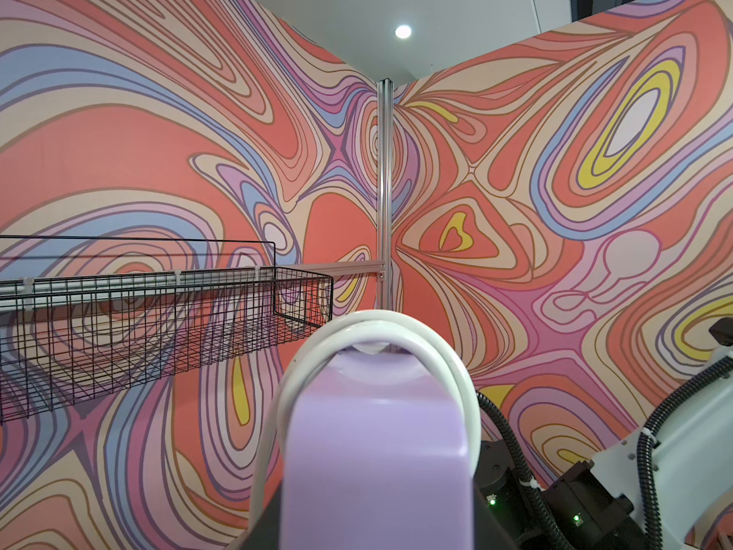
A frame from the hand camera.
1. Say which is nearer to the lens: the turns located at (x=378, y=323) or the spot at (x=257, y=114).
The turns located at (x=378, y=323)
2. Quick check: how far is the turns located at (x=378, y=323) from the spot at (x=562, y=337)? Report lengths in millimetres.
742 millimetres
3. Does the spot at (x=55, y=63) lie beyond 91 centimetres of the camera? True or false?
False
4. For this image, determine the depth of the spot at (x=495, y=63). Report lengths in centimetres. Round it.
73 centimetres
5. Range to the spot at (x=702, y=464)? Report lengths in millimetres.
256 millimetres
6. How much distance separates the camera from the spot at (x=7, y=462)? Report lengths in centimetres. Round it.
36 centimetres
